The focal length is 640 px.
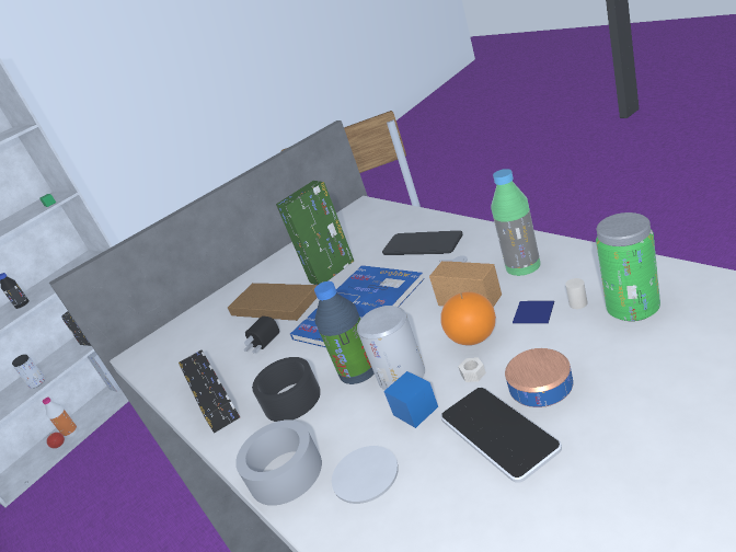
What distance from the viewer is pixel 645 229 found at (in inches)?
32.77

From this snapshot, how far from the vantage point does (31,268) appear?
2641 millimetres

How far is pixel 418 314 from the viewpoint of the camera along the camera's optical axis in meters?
1.084

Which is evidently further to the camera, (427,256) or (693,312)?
(427,256)

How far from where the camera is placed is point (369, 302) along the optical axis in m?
1.138

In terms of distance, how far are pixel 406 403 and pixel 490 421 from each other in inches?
4.32

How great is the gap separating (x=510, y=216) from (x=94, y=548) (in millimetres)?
1857

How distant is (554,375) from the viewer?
81.3cm

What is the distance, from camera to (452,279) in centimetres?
103.2

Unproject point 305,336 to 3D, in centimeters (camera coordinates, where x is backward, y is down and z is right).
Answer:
(-111.1, 10.6, -10.9)

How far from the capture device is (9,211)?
2557mm

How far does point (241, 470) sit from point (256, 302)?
1.548ft

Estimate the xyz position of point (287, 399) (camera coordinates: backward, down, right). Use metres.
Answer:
(-0.937, 0.181, -0.118)

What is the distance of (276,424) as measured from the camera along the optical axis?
88.4 cm

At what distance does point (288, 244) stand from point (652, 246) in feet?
2.812

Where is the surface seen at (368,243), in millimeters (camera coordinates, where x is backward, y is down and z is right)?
(-1366, -69, 1)

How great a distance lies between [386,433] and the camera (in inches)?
34.31

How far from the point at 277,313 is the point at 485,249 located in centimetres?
41.1

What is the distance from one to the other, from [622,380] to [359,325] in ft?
1.177
